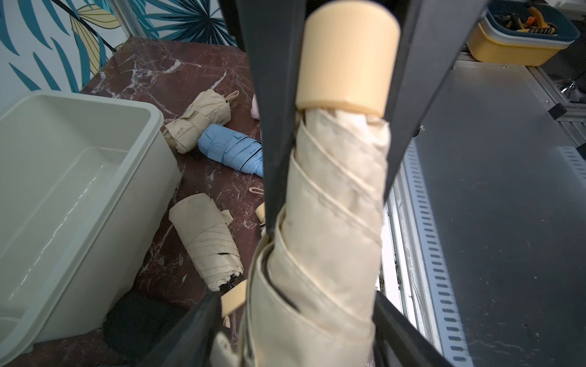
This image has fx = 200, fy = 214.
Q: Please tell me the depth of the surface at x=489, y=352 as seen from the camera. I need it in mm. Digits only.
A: 292
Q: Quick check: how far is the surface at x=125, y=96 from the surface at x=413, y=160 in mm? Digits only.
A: 718
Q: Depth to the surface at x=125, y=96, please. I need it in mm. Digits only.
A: 527
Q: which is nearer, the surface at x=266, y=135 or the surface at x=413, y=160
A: surface at x=266, y=135
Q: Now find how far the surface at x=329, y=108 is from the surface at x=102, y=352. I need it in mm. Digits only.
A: 421
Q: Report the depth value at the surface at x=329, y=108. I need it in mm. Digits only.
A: 53
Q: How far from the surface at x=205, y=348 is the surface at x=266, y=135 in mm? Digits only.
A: 85
